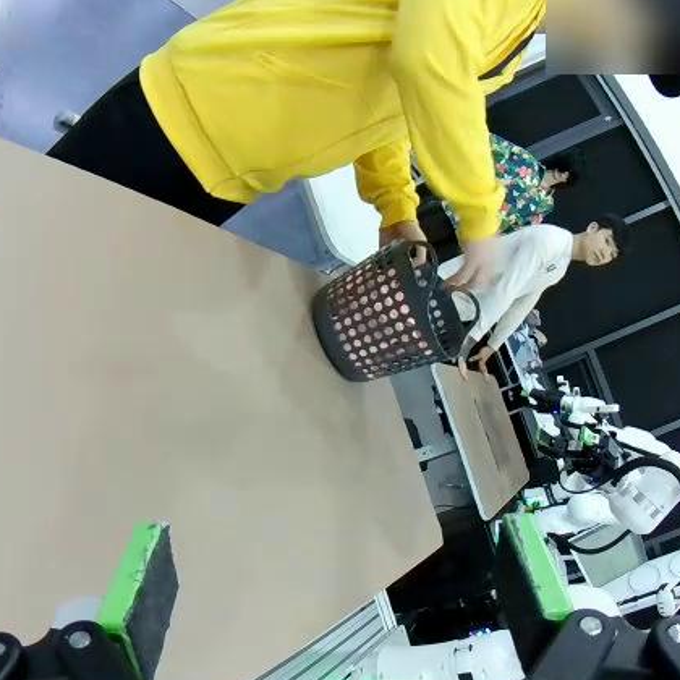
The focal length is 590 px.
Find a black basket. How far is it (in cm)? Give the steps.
Pixel: (384, 319)
Endpoints: (362, 263), (407, 368)
Span in the image = sqrt((407 - 362)**2 + (368 - 263)**2) = 114 px
Actual span ~ 19.6 cm
Depth = focal length * actual span / span in the image = 590 * 19.6 / 114 = 101.4 cm
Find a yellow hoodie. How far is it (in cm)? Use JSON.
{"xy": [319, 73], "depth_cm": 72.5}
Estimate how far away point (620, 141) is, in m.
4.37
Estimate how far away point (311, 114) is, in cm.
77.3
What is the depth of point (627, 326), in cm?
436.1
